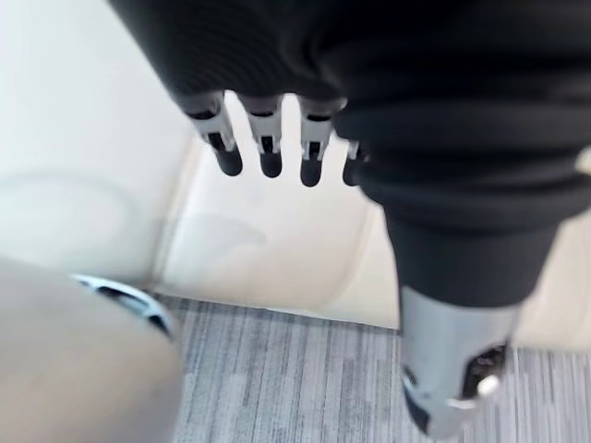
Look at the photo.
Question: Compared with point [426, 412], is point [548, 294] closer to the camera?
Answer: No.

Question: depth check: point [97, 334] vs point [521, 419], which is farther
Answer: point [521, 419]

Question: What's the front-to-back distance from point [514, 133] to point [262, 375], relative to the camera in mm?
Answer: 546

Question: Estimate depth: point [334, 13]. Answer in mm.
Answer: 39

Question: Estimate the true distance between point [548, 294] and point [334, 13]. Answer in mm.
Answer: 619

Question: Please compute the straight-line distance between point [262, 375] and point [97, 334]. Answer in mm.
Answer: 497

